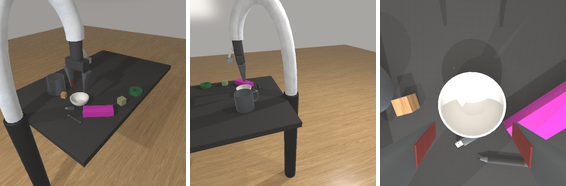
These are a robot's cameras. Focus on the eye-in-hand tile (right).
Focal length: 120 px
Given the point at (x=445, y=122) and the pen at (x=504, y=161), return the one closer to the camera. The point at (x=445, y=122) is the nearer one.
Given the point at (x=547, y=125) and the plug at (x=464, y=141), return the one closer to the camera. The point at (x=547, y=125) is the nearer one.
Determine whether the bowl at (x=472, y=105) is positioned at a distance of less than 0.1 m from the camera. no
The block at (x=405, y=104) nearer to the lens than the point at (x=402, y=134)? yes
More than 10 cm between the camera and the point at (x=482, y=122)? yes
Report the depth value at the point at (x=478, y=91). Somewhere near 19 cm.
